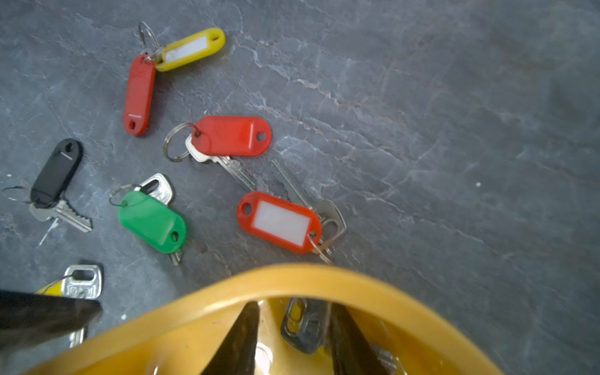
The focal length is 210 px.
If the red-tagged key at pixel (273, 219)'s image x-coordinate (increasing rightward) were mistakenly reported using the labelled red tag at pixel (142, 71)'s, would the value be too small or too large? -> too small
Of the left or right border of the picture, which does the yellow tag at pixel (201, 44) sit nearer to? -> left
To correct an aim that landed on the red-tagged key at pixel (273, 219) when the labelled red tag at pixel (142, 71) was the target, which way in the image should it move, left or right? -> left
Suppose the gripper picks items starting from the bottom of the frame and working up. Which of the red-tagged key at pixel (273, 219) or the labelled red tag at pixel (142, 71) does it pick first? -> the red-tagged key
